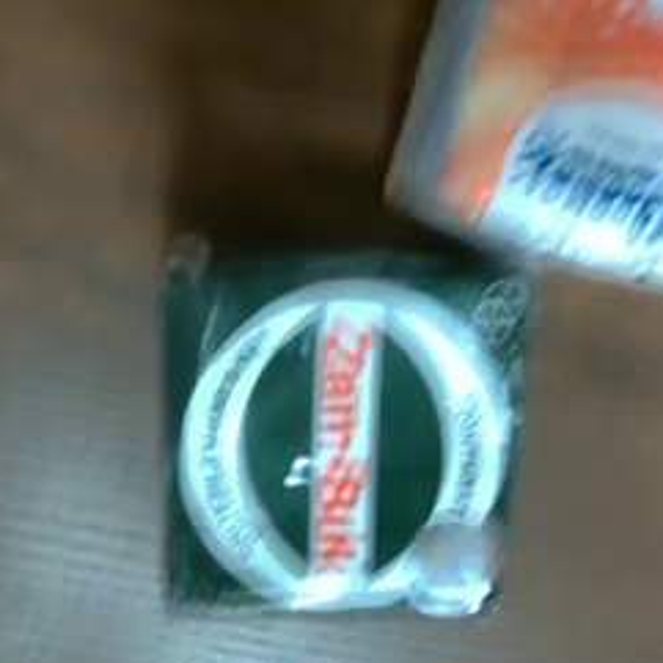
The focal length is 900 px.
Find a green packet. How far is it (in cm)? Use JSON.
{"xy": [345, 353], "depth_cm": 14.8}
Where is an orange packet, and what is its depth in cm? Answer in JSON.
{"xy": [628, 17], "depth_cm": 13.2}
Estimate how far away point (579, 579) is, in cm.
18.5
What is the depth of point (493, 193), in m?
0.140
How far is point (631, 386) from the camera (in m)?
0.175
